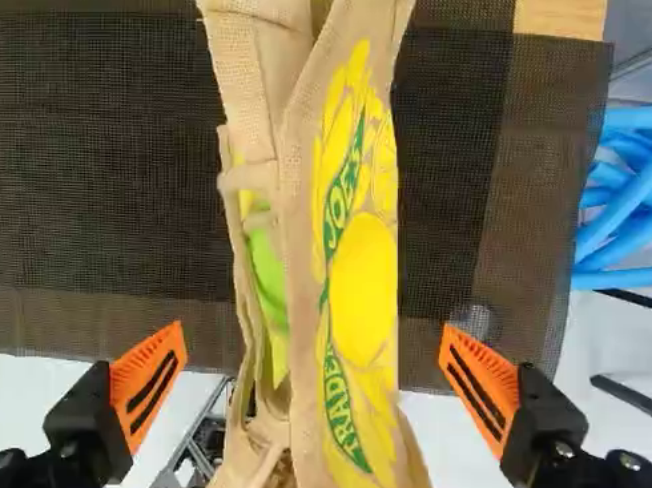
Depth reading at pixel (467, 464)?
around 1215 millimetres
please estimate depth for pixel (127, 148)
around 448 millimetres
distance camera pixel (492, 237)
around 458 millimetres
Which is the more faraway one, pixel (614, 466) or pixel (208, 448)?
pixel (208, 448)
distance camera pixel (606, 273)
around 957 millimetres
In this picture, how far from the camera is pixel (538, 317)?
around 468 millimetres
I want to know how far pixel (492, 237) is from pixel (614, 466).
around 394 millimetres
